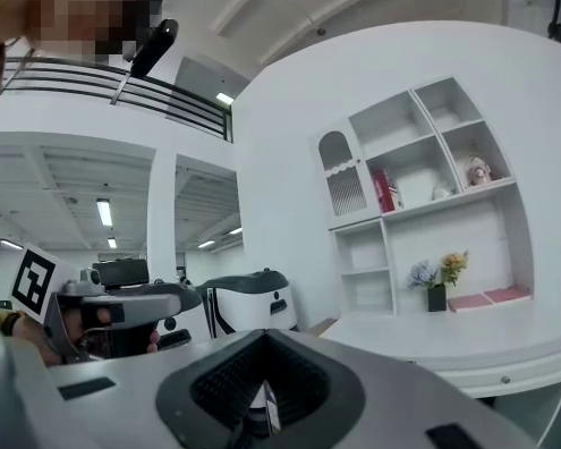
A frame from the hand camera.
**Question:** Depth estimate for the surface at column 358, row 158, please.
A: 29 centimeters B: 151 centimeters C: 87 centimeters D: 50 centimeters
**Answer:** C

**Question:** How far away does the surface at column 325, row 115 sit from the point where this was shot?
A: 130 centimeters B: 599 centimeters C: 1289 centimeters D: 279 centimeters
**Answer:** A

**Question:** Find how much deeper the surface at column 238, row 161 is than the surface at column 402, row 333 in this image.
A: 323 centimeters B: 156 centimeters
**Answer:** B

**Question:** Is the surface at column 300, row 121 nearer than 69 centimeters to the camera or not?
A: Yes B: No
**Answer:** B

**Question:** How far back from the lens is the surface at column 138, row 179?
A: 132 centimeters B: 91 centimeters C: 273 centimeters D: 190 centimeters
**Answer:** D

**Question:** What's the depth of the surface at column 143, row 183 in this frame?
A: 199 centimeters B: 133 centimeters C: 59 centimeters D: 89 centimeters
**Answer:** A

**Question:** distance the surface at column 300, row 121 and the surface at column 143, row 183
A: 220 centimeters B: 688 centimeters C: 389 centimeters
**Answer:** A

